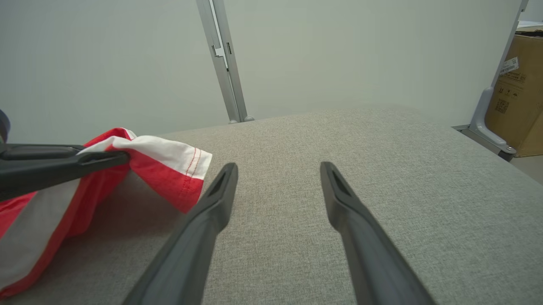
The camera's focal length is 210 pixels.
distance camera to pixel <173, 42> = 62.2 cm
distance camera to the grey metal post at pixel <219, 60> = 66.4 cm
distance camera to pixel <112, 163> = 15.2 cm
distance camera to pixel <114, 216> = 24.9 cm
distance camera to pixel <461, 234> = 18.6 cm
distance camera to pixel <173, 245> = 6.1 cm
